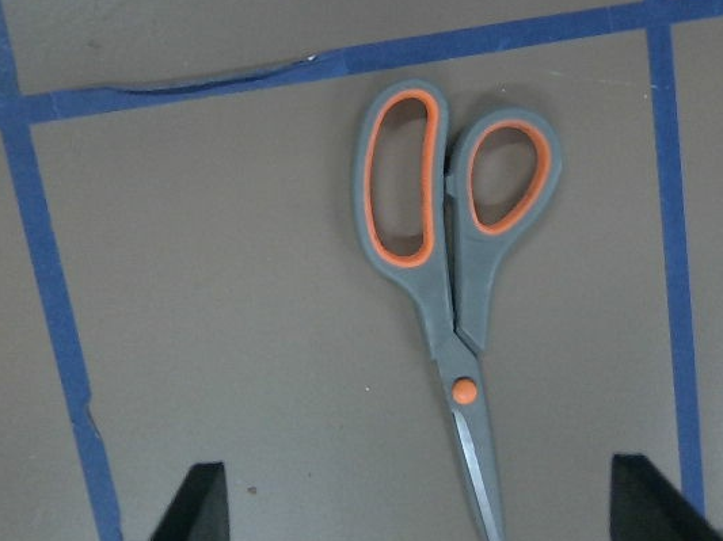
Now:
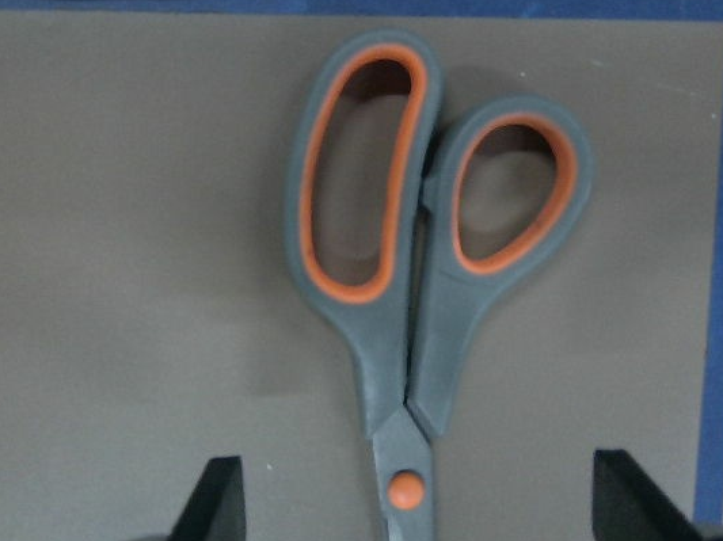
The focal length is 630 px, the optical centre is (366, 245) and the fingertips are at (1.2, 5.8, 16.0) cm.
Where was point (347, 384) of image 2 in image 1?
[413, 323]
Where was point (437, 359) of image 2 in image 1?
[472, 297]
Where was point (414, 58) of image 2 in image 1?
[427, 95]
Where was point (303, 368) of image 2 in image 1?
[380, 316]
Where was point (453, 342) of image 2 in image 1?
[482, 283]
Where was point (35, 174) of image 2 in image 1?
[183, 213]
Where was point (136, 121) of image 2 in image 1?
[244, 166]
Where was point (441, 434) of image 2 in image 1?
[483, 349]
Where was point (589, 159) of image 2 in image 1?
[557, 143]
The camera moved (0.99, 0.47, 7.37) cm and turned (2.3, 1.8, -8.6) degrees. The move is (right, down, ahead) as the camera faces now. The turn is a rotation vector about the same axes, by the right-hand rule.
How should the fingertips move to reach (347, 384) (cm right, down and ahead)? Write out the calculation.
Same point in image 1: (413, 323)
Lens distortion: small
Corrected for the turn = (413, 323) rotated by (-2.3, -1.8, 8.6) degrees = (379, 353)
Disparity in x = 379 - 347 = 32 px
Pixels from centre = 379 - 366 = 13 px
Depth = (focal length * move right - pixels from centre * move ahead) / disparity = (630 * 0.99 - 13 * 7.37) / 32 = (623.7 - 95.81) / 32 = 527.89 / 32 = 16.5 cm
Right of the camera = (x - centre x) * depth / focal length = (347 - 366) * 16.5 / 630 = -0.5 cm
Down from the camera = (y - centre y) * depth / focal length = (384 - 245) * 16.5 / 630 = 3.6 cm
Offset = (right, down, depth) - fingertips = (-0.5, 3.6, 16.5) - (1.2, 5.8, 16.0) = (-1.7, -2.2, 0.5) cm
Between the fingers? no
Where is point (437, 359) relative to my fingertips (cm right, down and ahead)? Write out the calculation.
Same point in image 1: (472, 297)
Lens distortion: small
Corrected for the turn = (472, 297) rotated by (-2.3, -1.8, 8.6) degrees = (441, 336)
Disparity in y = 336 - 359 = -23 px
Pixels from centre = 336 - 245 = 91 px
Depth = (focal length * move down - pixels from centre * move ahead) / disparity = (630 * 0.47 - 91 * 7.37) / (-23) = (296.1 - 670.67) / (-23) = -374.57 / (-23) = 16.3 cm
Right of the camera = (x - centre x) * depth / focal length = (437 - 366) * 16.3 / 630 = 1.8 cm
Down from the camera = (y - centre y) * depth / focal length = (359 - 245) * 16.3 / 630 = 2.9 cm
Offset = (right, down, depth) - fingertips = (1.8, 2.9, 16.3) - (1.2, 5.8, 16.0) = (0.6, -2.9, 0.3) cm
Between the fingers? no
